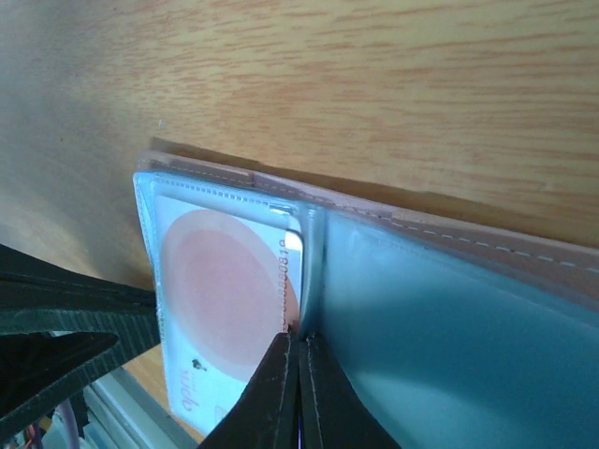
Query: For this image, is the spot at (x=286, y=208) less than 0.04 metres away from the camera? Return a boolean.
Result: false
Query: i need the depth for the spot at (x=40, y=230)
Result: About 0.263 metres from the camera.
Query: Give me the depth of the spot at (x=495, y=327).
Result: Close to 0.065 metres.
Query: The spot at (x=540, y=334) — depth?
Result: Close to 0.061 metres.
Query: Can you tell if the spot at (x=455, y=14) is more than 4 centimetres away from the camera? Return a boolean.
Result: true
